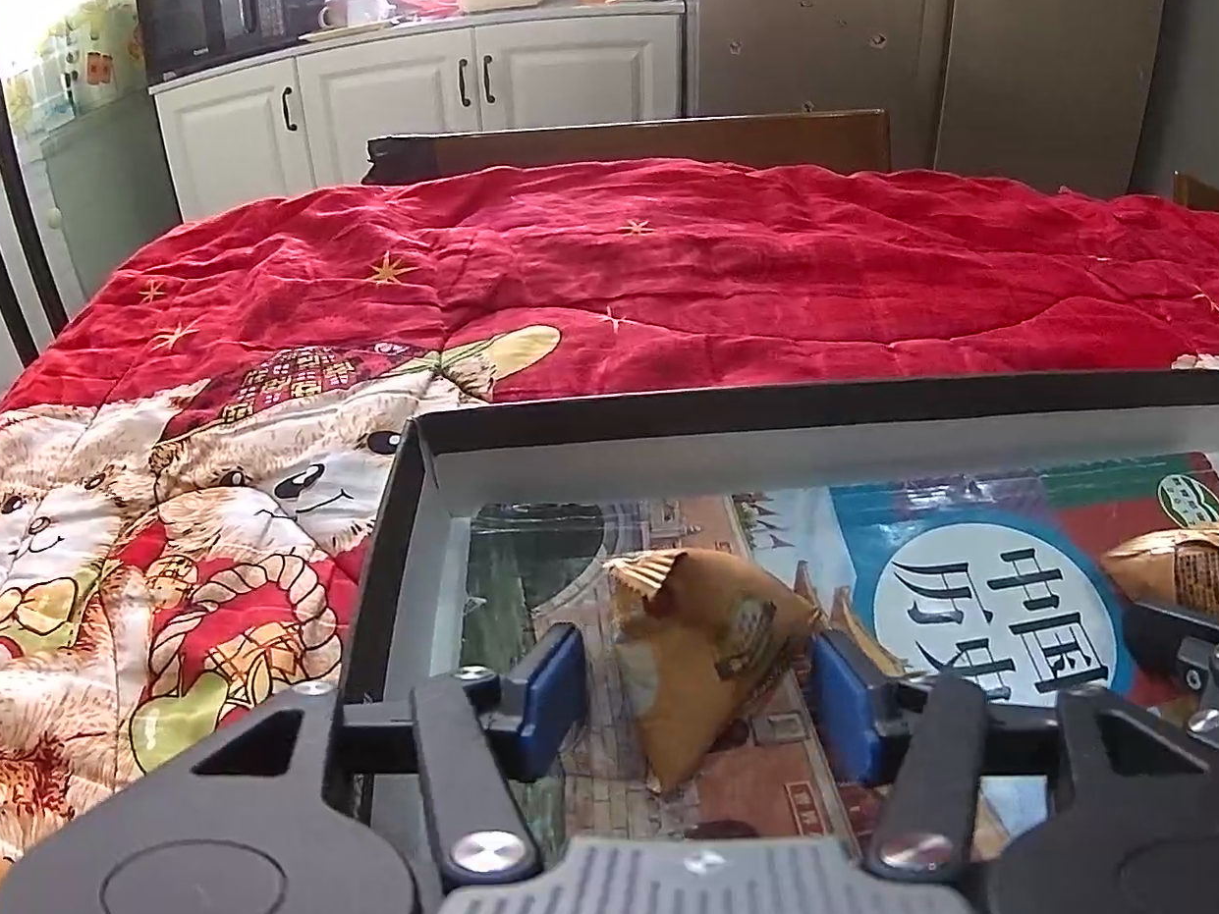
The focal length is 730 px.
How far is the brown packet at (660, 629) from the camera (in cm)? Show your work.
Actual size ~ 3.8 cm
Edge pixels: (611, 585), (745, 704)
Apparent size = sqrt((745 - 611)**2 + (704 - 585)**2) = 179 px
Depth = focal length * actual size / apparent size = 730 * 3.8 / 179 = 15.5 cm
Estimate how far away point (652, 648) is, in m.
0.145
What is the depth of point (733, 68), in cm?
114.1
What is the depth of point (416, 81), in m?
1.407
